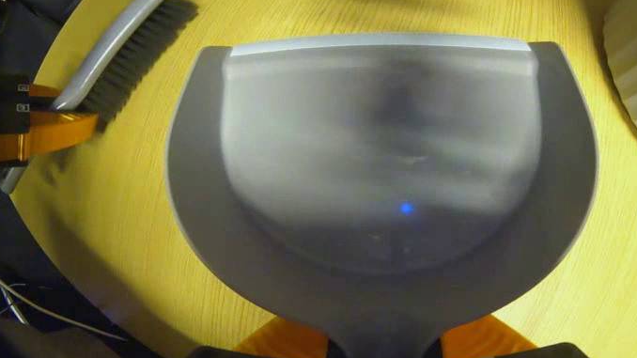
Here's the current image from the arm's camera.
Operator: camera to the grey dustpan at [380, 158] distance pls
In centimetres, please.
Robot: 15.3 centimetres.
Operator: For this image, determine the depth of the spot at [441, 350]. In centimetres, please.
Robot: 7.9 centimetres.
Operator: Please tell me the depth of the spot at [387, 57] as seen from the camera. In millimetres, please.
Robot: 144 millimetres.
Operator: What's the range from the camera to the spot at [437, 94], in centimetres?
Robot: 14.3 centimetres.
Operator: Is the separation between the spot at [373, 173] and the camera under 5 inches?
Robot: No.
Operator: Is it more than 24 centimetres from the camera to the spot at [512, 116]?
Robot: No.
